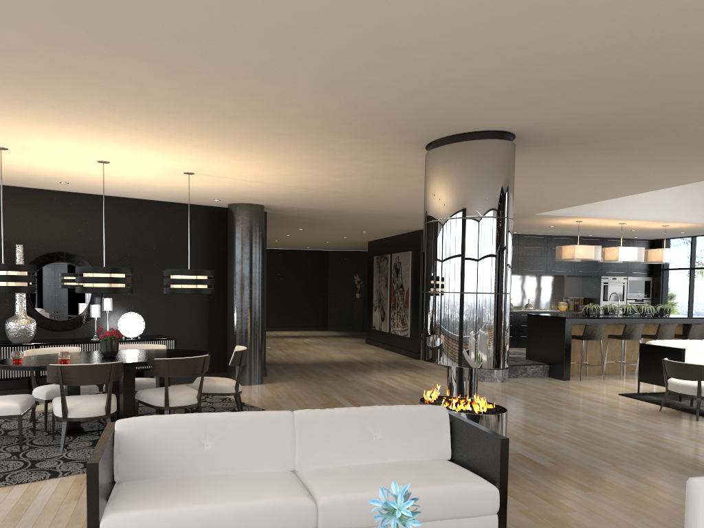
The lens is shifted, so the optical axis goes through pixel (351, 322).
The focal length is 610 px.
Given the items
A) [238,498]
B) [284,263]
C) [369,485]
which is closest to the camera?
[238,498]

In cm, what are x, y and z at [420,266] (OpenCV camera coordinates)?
(143, -117, 1269)

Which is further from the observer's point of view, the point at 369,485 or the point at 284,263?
the point at 284,263

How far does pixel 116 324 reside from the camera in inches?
339

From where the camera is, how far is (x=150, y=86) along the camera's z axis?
374cm

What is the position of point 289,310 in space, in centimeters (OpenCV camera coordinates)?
(-210, -39, 2029)

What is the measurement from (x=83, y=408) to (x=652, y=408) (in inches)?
266

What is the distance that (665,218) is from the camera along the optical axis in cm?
1055

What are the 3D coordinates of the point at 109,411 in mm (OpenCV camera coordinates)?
(-2219, 818, 5557)

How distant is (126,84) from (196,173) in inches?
117

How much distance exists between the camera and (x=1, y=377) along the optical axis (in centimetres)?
723

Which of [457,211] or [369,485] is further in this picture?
[457,211]

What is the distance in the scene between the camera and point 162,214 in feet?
29.3

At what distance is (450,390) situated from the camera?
5120 millimetres

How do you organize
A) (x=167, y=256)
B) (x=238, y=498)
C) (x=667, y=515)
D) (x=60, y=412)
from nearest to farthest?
(x=238, y=498), (x=667, y=515), (x=60, y=412), (x=167, y=256)

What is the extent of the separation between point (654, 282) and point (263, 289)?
976 cm

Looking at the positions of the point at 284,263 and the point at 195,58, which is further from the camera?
the point at 284,263

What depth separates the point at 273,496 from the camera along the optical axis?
9.49 ft

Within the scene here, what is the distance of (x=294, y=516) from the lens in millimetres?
2842

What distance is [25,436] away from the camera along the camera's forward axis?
5.92 metres

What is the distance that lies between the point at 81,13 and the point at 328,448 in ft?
8.18

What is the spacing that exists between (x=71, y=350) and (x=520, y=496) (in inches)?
197

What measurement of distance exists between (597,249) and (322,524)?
9102mm
